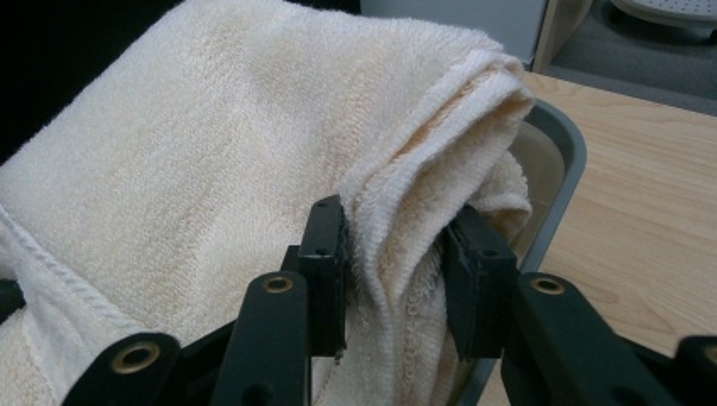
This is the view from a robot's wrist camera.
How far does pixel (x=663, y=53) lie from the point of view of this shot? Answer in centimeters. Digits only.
127.3
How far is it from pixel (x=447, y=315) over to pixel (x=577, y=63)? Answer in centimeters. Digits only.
152.5
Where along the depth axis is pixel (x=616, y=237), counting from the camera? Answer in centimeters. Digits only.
21.4
